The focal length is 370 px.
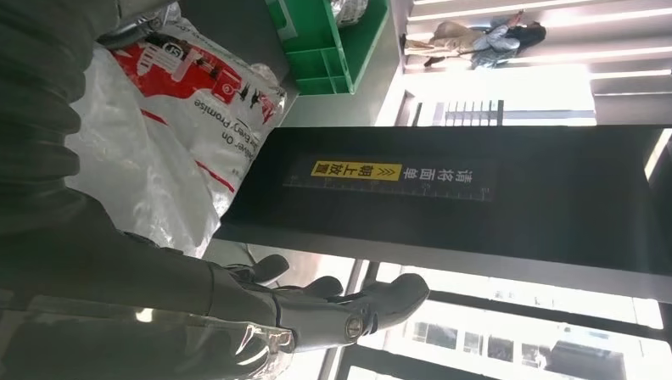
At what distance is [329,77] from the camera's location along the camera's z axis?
1.854ft

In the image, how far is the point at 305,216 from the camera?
345 mm

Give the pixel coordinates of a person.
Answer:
(480,41)

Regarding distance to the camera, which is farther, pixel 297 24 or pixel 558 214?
pixel 297 24

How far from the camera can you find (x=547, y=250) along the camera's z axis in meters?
0.26

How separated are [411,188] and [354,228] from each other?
0.06 meters

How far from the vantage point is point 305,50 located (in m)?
0.54

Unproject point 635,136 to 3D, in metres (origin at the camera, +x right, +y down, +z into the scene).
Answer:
(0.244, -0.044, 0.299)

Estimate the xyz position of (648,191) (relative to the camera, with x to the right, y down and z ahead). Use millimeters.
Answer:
(226, 1, 266)

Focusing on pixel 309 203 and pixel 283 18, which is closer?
pixel 309 203

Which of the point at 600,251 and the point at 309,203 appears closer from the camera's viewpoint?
the point at 600,251

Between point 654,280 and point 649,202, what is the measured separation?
0.192ft

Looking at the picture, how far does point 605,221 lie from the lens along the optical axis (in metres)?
0.26

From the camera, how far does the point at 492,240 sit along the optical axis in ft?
0.91

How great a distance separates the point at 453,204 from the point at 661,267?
0.445 feet

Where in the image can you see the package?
(183, 111)

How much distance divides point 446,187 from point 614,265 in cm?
12.9

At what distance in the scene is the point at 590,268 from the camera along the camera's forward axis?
246mm

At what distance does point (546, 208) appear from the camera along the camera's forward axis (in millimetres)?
280
